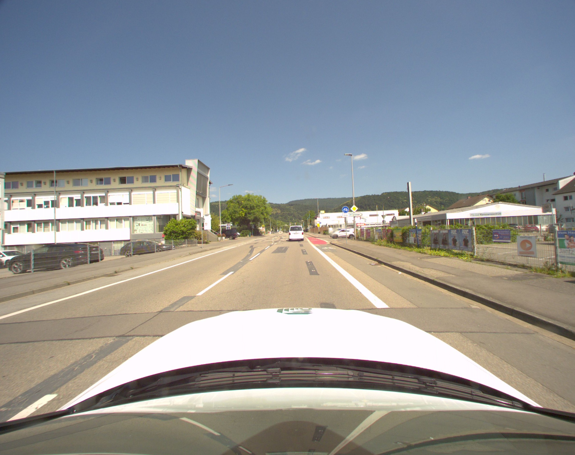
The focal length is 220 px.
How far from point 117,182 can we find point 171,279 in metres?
34.2

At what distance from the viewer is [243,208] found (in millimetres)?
55306

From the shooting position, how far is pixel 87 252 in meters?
13.2

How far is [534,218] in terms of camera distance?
137ft

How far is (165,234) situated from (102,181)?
53.3 ft

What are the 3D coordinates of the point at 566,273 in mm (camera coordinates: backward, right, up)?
(-5100, 6523, -1113)

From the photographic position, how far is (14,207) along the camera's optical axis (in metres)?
30.9

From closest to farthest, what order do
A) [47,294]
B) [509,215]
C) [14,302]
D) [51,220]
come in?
1. [14,302]
2. [47,294]
3. [51,220]
4. [509,215]

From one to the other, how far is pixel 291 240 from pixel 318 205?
28.1 m

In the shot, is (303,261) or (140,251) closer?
(303,261)

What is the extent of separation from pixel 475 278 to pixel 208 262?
1114cm

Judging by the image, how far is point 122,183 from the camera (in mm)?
33757

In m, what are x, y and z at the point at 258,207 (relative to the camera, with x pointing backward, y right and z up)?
(-54.92, -8.49, 4.81)

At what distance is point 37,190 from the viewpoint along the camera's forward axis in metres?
32.4

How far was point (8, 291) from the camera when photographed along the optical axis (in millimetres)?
6604

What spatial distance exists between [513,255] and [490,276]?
2043mm

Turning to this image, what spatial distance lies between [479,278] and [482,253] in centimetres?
306

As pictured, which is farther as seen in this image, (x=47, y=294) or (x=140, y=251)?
(x=140, y=251)

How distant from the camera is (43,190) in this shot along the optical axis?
32403 mm

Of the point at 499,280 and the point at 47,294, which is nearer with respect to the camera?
the point at 499,280

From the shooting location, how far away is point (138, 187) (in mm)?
32245

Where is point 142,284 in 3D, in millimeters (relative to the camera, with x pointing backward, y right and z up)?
(-6882, -4755, -1841)

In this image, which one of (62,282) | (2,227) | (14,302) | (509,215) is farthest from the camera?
(509,215)
